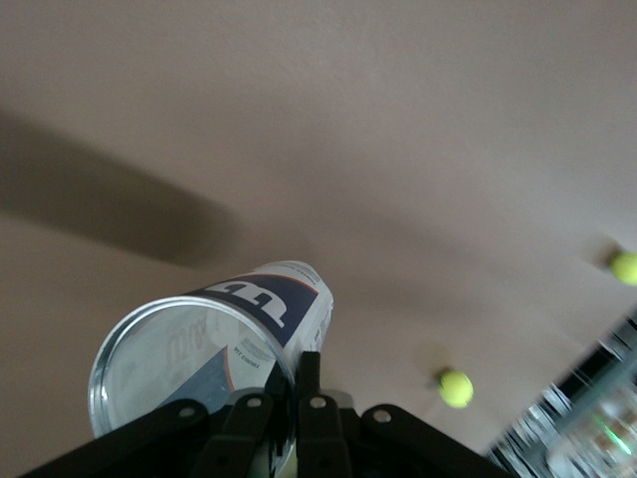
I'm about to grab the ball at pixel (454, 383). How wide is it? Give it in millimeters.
65 millimeters.
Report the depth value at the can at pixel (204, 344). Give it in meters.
0.217 meters.
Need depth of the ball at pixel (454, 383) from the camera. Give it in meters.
0.762 meters.
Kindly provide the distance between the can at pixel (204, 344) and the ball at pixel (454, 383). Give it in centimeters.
67.4 centimeters.
